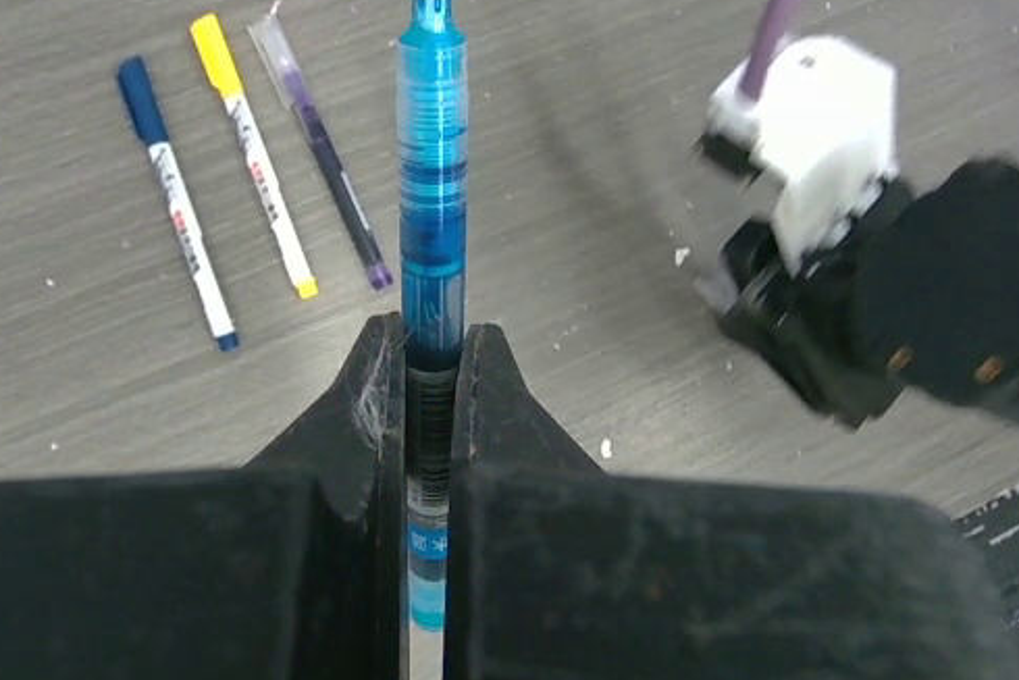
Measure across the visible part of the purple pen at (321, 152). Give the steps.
Physical size ≈ 14.1 cm
Endpoints: (260, 20), (385, 287)
Apparent size = √((385 - 260)² + (287 - 20)²) = 295 px
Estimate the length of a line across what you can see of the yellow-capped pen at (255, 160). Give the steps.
Physical size ≈ 14.0 cm
Endpoints: (200, 17), (309, 299)
Apparent size = √((309 - 200)² + (299 - 17)²) = 302 px
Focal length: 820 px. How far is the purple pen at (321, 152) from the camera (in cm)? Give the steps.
Depth = focal length × physical size / apparent size = 820 × 14.1 / 295 = 39.2 cm
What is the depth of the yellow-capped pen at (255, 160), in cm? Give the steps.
Depth = focal length × physical size / apparent size = 820 × 14.0 / 302 = 38.0 cm
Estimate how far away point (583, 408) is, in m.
0.408
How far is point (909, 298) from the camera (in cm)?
21.6
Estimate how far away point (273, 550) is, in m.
0.036
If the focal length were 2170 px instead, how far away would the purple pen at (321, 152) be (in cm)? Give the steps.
Depth = focal length × physical size / apparent size = 2170 × 14.1 / 295 = 103.7 cm
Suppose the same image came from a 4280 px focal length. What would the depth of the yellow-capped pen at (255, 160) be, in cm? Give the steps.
Depth = focal length × physical size / apparent size = 4280 × 14.0 / 302 = 198.4 cm
